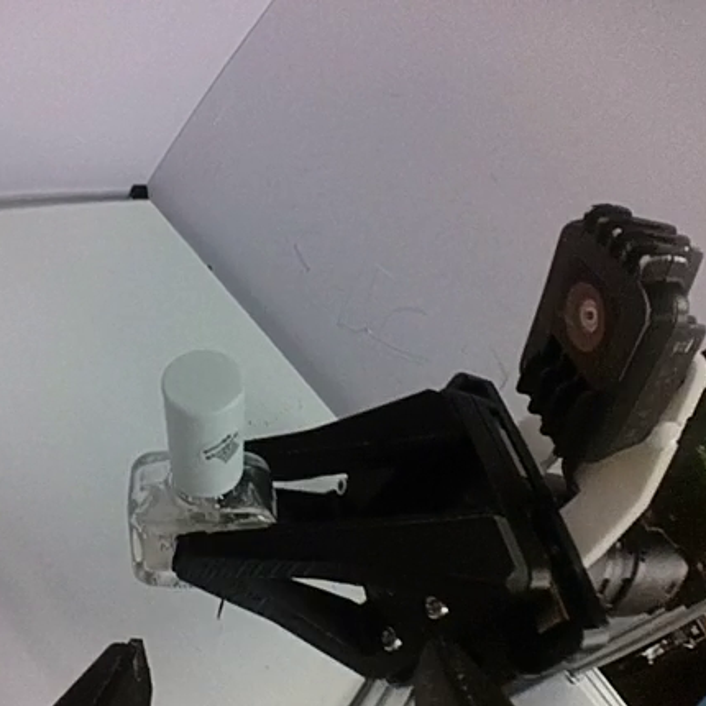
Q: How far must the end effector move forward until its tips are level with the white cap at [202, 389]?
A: 0.9 in.
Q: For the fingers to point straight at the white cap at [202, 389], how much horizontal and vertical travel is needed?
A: 0.6 in left, 1.8 in up.
